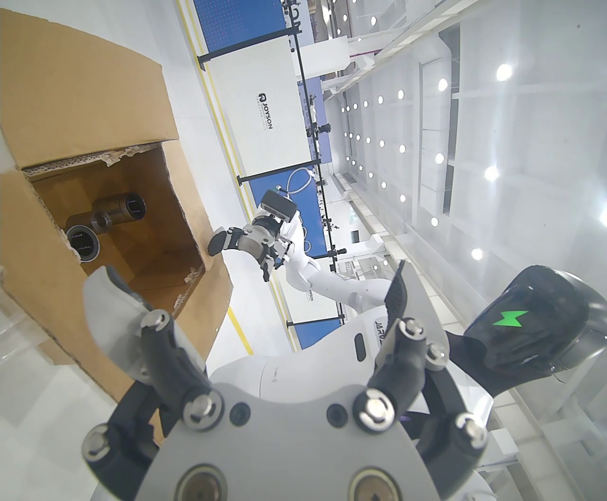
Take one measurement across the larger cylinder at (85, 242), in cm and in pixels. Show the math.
True size: about 4.8 cm
Opposite edges: (74, 225), (95, 258)
Size in the image = sqrt((95 - 74)^2 + (258 - 225)^2) = 39 px
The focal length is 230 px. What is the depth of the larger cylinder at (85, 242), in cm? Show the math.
Distance = focal length * true size / size in the image = 230 * 4.8 / 39 = 28.3 cm
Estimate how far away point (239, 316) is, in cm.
261.2
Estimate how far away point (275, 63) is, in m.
2.419
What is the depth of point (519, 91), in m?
3.549
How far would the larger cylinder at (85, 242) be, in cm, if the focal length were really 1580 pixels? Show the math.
Distance = focal length * true size / size in the image = 1580 * 4.8 / 39 = 194.5 cm
